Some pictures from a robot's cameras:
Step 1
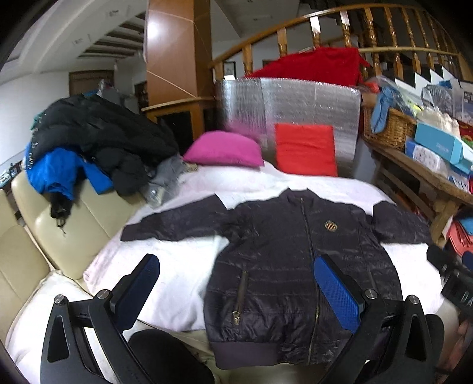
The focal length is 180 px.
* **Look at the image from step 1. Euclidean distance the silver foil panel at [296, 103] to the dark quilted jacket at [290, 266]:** 106 cm.
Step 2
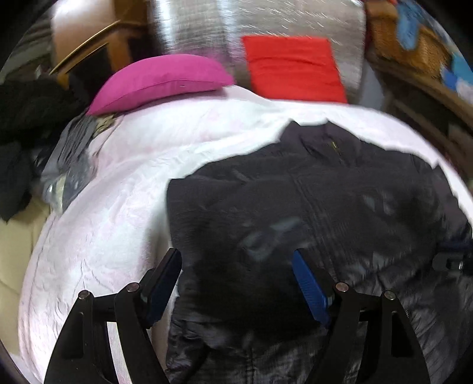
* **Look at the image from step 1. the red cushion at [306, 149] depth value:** 103 cm.
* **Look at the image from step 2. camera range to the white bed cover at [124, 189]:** 30 cm.
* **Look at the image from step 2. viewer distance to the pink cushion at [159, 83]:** 33 cm.
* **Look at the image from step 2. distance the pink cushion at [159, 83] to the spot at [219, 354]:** 49 cm.
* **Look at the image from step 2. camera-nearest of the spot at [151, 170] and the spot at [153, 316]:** The spot at [153, 316].
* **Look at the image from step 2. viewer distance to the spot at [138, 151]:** 41 cm.
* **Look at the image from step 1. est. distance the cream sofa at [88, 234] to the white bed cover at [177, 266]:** 38 cm.
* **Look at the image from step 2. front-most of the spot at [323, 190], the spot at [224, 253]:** The spot at [224, 253].
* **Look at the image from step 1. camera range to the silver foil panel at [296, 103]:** 104 cm.
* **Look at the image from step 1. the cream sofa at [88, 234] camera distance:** 49 cm.
